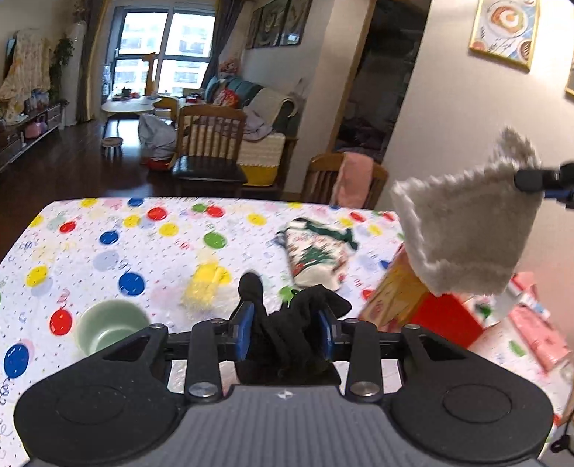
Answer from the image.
depth check: the Christmas-print pouch at (317, 254) vs the red box at (446, 321), which is farther
Answer: Christmas-print pouch
I'd like to know the distance between the fluffy off-white cloth at (468, 232) and the pale green bowl at (110, 326). I need it in mm. Digits only.
Answer: 369
what depth is the spotted tablecloth at (103, 225) at
I need it in mm. Digits only.
Answer: 451
Can you tell how far the spot at (249, 136) is from the camera? I need it in mm. Digits only.
Answer: 1835
